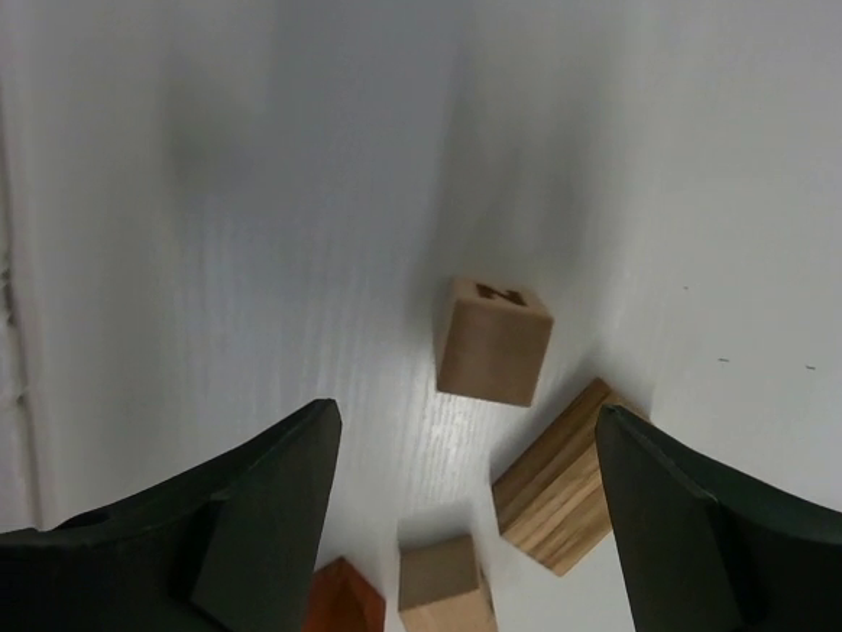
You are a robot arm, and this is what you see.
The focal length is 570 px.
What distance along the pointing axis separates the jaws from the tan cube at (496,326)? 1.1 inches
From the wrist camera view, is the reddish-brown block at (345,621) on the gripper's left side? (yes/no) yes
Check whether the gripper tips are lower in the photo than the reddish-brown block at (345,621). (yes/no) no
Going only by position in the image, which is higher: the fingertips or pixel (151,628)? the fingertips
